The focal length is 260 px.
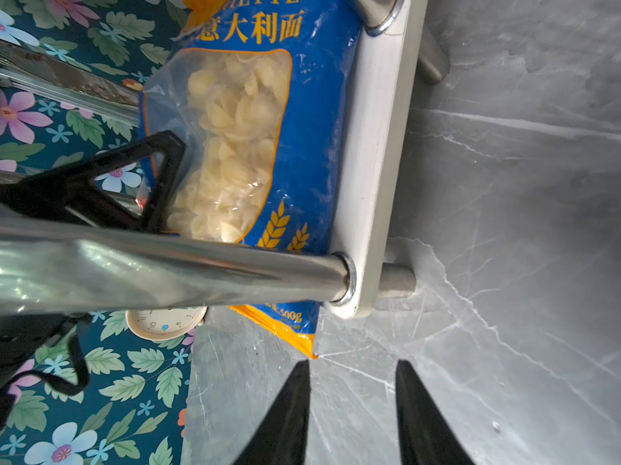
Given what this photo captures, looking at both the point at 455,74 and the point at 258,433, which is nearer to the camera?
the point at 258,433

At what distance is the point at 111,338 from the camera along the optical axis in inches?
24.18

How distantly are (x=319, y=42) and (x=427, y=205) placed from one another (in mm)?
123

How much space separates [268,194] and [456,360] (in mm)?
151

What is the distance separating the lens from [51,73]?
424mm

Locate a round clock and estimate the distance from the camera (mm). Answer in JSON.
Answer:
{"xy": [166, 322], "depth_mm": 544}

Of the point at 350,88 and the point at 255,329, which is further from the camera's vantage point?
the point at 255,329

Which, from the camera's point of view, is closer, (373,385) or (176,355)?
(373,385)

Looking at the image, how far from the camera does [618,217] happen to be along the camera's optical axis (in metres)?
0.10

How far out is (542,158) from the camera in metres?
0.13

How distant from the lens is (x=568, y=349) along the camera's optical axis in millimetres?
111

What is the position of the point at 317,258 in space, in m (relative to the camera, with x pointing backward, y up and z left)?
(-0.146, -0.013, -0.005)

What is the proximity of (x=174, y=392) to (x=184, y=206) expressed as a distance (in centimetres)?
63.3

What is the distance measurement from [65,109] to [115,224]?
60.6 cm

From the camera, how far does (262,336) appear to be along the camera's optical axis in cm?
36.6

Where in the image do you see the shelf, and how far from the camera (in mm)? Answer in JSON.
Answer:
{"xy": [376, 161], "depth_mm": 144}

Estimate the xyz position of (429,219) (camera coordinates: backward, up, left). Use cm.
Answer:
(-18.2, 0.9, -8.9)

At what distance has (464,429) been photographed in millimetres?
148

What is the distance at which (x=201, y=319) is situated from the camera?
1.878 ft
